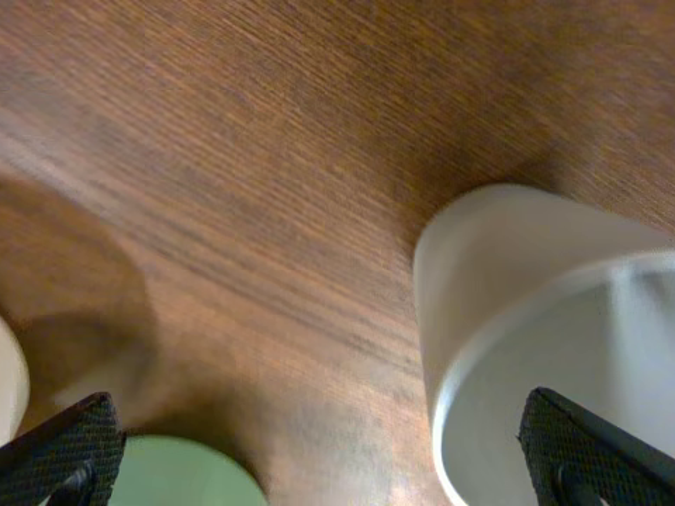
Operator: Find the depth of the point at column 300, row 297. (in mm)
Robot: 175
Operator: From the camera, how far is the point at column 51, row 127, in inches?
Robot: 5.8
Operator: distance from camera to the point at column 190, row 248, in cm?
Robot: 16.6
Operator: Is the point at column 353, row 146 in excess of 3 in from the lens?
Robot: yes
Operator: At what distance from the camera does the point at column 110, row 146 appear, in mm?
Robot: 151
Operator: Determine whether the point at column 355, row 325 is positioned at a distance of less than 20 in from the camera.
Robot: yes
